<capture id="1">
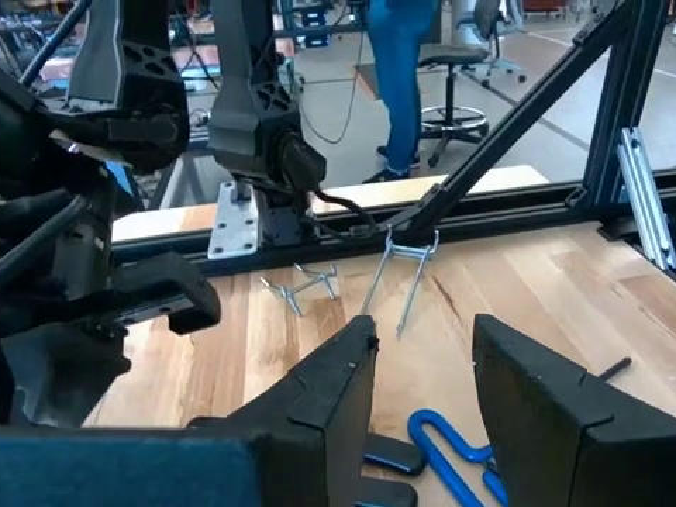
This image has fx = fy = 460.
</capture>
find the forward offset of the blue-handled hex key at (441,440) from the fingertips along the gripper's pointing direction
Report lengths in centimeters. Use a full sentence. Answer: Along where the gripper points, the separation between its tips and the blue-handled hex key at (441,440) is 14.6 centimetres.
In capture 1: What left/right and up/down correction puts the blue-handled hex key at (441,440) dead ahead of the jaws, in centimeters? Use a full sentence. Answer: Aligning the claw with the blue-handled hex key at (441,440) in the tool frame takes 2.5 centimetres right and 16.2 centimetres down.
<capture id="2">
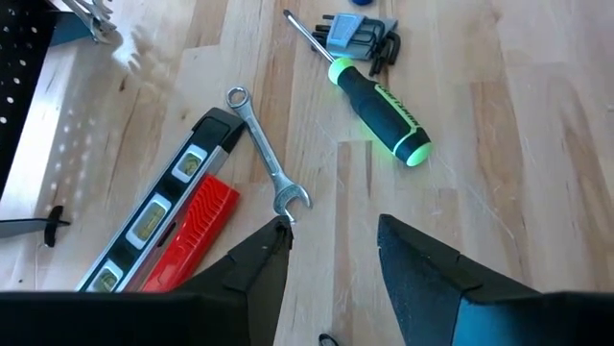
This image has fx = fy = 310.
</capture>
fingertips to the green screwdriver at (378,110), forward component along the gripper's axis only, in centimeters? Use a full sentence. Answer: Measured along the approach axis, the fingertips are short of the green screwdriver at (378,110) by 13.3 centimetres.
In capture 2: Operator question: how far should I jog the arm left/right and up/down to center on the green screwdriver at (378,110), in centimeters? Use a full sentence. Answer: The gripper is lined up with the green screwdriver at (378,110) once it moves 4.0 centimetres right and 2.3 centimetres up.
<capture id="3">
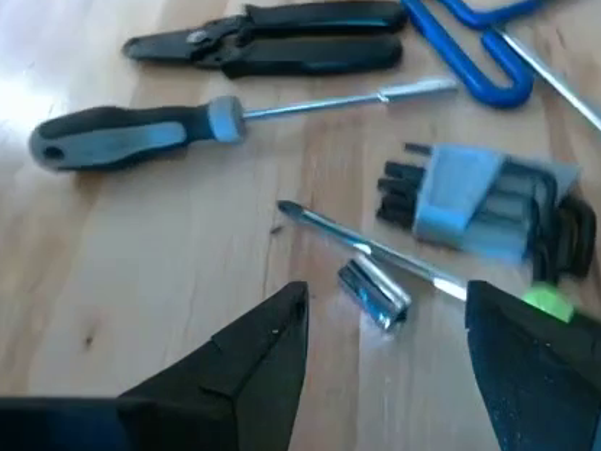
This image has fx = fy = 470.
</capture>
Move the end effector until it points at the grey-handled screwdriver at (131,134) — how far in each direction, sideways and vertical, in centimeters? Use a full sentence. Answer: In the plane normal to the approach direction, the tool must move to align with the grey-handled screwdriver at (131,134) by 11.0 centimetres left and 2.0 centimetres up.
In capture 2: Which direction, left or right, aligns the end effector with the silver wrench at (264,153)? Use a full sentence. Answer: To reach the silver wrench at (264,153), the hand has to go left.
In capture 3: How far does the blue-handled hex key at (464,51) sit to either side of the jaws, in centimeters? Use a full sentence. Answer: The lateral move that lines the hand up with the blue-handled hex key at (464,51) is 4.5 centimetres right.
